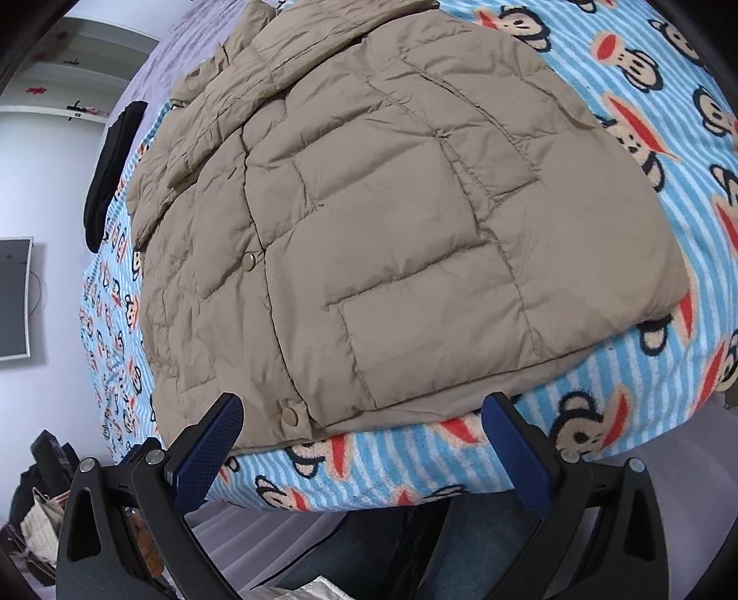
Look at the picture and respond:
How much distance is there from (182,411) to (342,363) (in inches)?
9.20

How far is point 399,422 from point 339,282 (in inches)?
3.58

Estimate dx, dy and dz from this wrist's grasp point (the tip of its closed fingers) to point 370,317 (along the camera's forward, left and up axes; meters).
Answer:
(0.029, -0.004, 0.035)

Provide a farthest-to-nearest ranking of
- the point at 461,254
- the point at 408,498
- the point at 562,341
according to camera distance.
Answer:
the point at 408,498
the point at 461,254
the point at 562,341

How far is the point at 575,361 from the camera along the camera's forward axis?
11.7 cm

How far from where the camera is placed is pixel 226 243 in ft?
0.705

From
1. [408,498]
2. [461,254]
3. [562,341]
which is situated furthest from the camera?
[408,498]

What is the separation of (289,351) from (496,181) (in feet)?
0.528

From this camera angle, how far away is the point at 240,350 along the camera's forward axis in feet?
0.634

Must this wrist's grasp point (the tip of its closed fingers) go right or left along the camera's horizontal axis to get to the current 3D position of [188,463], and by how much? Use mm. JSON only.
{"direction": "left", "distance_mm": 56}

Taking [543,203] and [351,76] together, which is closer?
[543,203]

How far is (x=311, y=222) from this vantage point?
0.592 feet

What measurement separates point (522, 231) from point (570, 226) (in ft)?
0.094

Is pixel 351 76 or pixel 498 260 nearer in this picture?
pixel 498 260

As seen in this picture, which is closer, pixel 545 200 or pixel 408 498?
pixel 545 200

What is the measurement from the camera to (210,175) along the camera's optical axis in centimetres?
24.4

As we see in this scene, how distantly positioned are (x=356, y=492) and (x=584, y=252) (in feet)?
0.725

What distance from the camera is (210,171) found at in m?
0.245

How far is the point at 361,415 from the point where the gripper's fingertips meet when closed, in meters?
0.046

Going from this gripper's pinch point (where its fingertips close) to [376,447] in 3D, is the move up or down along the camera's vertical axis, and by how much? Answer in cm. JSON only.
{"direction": "down", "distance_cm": 5.5}

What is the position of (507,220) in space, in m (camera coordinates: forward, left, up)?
(0.135, -0.080, 0.052)

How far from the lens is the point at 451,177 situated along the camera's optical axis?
145mm

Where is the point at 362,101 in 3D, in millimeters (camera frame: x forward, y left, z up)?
(166, -1, 157)

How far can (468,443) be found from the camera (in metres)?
0.154

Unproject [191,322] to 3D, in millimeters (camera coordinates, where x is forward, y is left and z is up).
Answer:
(245, 170, -8)

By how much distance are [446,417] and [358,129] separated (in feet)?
0.634

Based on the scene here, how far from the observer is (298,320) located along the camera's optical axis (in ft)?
0.570
